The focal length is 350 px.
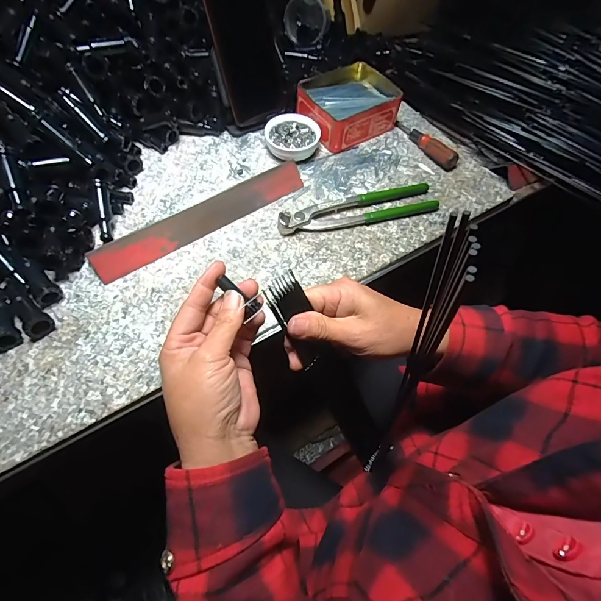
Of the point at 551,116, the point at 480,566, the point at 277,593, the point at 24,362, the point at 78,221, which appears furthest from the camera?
the point at 551,116

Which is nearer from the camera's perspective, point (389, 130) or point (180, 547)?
point (180, 547)

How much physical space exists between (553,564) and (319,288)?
209mm

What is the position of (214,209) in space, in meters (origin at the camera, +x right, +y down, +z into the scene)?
(-0.098, -0.105, 0.405)

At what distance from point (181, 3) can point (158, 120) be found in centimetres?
15.0

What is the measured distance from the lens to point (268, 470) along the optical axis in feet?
0.853

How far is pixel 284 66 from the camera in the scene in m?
0.516

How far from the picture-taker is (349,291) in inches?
11.11

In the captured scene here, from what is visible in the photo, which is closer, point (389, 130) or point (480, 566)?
point (480, 566)

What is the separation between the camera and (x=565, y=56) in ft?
1.633

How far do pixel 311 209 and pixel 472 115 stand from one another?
313 mm

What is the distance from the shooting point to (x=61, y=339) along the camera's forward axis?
34.0cm

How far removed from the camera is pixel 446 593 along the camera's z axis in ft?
0.588

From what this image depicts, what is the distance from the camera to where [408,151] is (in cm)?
50.0

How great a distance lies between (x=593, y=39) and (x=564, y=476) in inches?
23.48

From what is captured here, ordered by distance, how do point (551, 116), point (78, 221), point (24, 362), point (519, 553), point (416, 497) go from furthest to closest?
point (551, 116) → point (78, 221) → point (24, 362) → point (416, 497) → point (519, 553)

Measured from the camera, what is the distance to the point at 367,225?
42.7 centimetres

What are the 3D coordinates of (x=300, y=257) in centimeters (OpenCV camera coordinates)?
(0.0, -4.9, 40.0)

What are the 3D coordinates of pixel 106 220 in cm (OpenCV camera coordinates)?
(-21.5, -8.9, 39.0)

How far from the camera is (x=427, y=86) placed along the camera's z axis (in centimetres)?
53.3

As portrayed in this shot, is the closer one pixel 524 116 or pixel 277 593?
pixel 277 593

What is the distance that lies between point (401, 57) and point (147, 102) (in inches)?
15.98

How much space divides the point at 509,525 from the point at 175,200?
440mm
